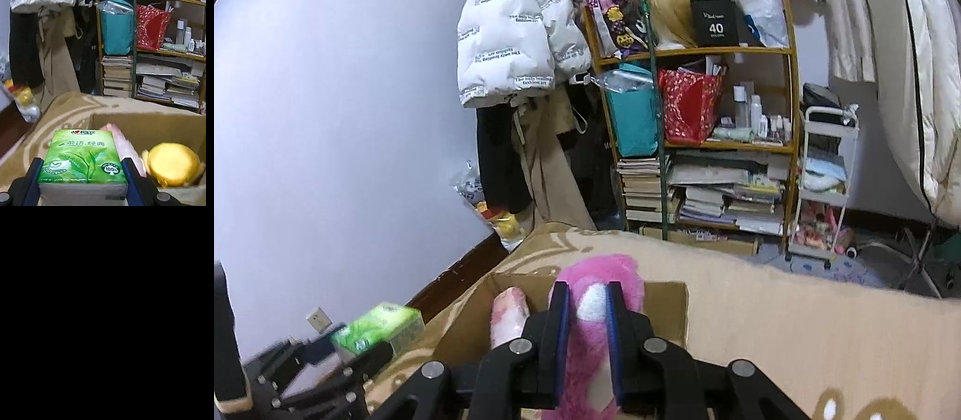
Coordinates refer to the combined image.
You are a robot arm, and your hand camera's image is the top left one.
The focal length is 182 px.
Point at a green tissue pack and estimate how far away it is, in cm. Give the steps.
Location: (82, 159)
Edge pixels: (41, 168), (122, 171)
Apparent size = √((122 - 41)² + (171 - 168)²) = 81 px
Physical size ≈ 4.9 cm
Depth = focal length × physical size / apparent size = 182 × 4.9 / 81 = 11.0 cm
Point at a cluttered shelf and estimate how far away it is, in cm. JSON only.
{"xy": [159, 46], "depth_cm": 91.6}
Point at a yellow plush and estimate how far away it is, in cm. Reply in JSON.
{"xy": [172, 162], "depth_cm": 25.3}
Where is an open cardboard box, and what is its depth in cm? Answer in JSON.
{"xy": [182, 123], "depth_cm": 29.3}
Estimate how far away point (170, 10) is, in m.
0.783
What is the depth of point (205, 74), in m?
0.906
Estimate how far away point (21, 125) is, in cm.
125.0
